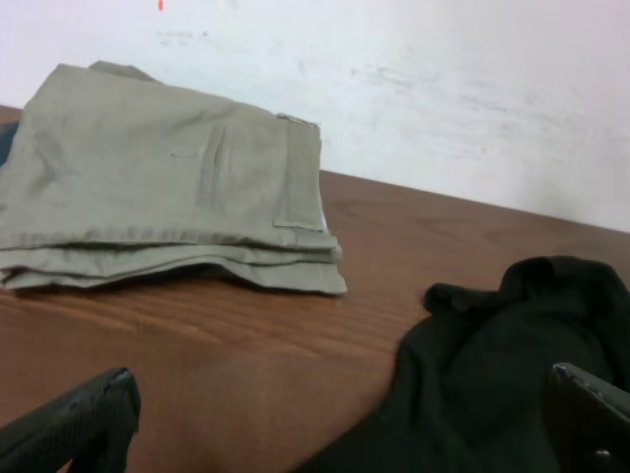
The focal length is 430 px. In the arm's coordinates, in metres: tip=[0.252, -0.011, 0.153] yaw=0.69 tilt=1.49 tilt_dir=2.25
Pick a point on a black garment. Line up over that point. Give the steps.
Black garment: at (457, 421)
Going straight down, the gripper lands: below the picture
Gap right in the picture ≈ 0.124 m
Gap up in the picture ≈ 0.126 m
Picture right, in the arm's axes = (cos(yaw), sin(yaw)) = (cos(0.69), sin(0.69)) = (0.771, 0.637)
Picture up, in the arm's axes = (-sin(yaw), cos(yaw)) = (-0.637, 0.771)
Move = gap right * picture right + gap up * picture up = 0.124 * (0.771, 0.637) + 0.126 * (-0.637, 0.771) = (0.015, 0.176) m
Goal = tip + move = (0.252, -0.011) + (0.015, 0.176) = (0.267, 0.165) m
Distance to move = sqrt(0.015^2 + 0.176^2) = 0.177 m
Already lined up (within 0.02 m)? 0.177 >= 0.02, so no
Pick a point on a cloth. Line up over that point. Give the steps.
Cloth: at (152, 181)
Going straight down, the gripper lands: below the picture
Gap right in the picture ≈ -0.136 m
Gap up in the picture ≈ 0.258 m
Picture right, in the arm's axes = (cos(yaw), sin(yaw)) = (cos(0.69), sin(0.69)) = (0.771, 0.637)
Picture up, in the arm's axes = (-sin(yaw), cos(yaw)) = (-0.637, 0.771)
Move = gap right * picture right + gap up * picture up = -0.136 * (0.771, 0.637) + 0.258 * (-0.637, 0.771) = (-0.269, 0.112) m
Goal = tip + move = (0.252, -0.011) + (-0.269, 0.112) = (-0.017, 0.101) m
Distance to move = sqrt((-0.269)^2 + 0.112^2) = 0.291 m
Already lined up (within 0.02 m)? 0.291 >= 0.02, so no
